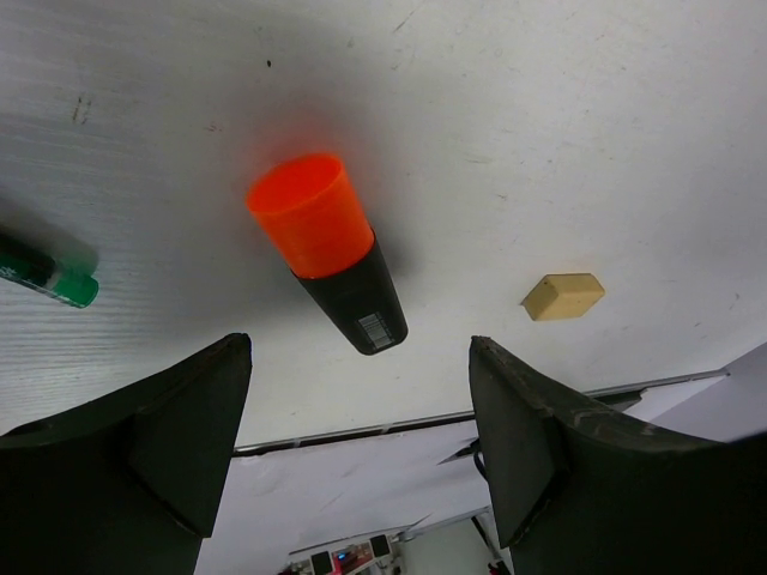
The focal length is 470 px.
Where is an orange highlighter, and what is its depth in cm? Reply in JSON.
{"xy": [305, 204], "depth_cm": 11.5}
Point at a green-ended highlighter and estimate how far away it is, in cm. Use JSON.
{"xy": [25, 264], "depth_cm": 11.3}
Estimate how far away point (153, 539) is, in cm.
8.6
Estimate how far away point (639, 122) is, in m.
0.15
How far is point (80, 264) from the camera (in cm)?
12.7
